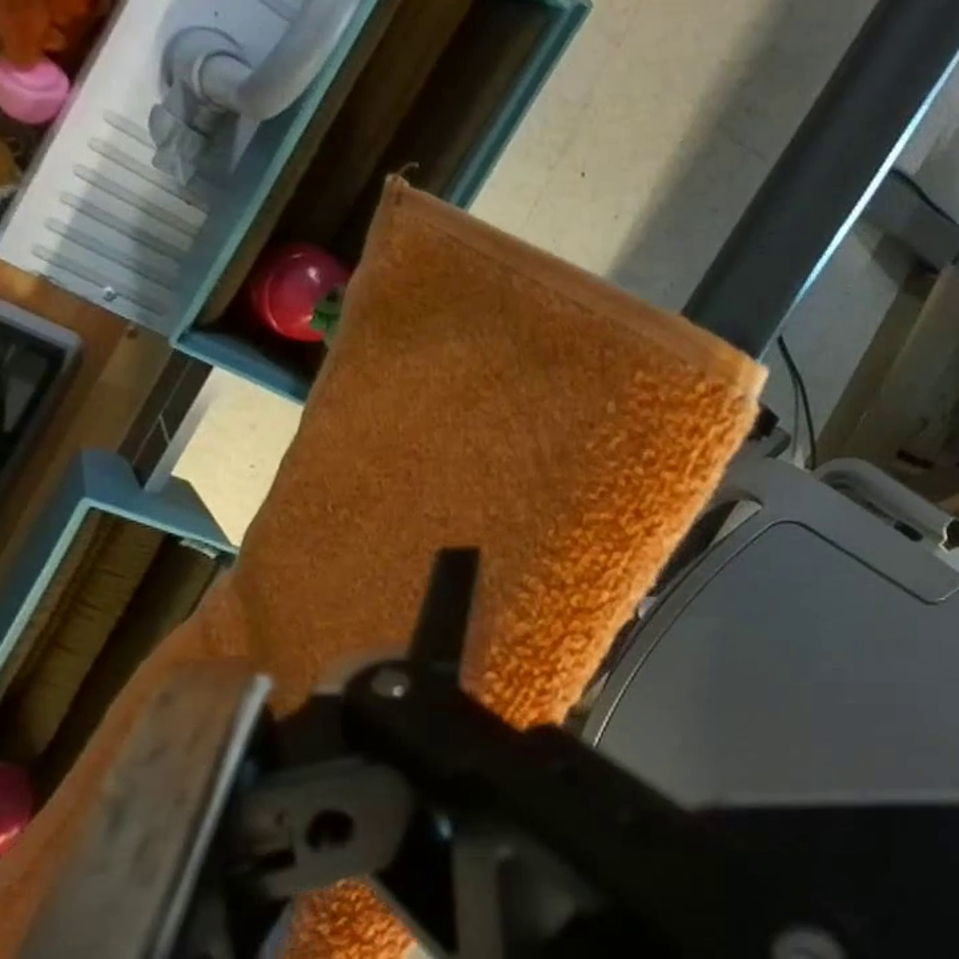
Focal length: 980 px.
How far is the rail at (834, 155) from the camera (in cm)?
20.8
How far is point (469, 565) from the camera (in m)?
0.147
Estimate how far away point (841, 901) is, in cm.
7.6
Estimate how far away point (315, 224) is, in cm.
50.7
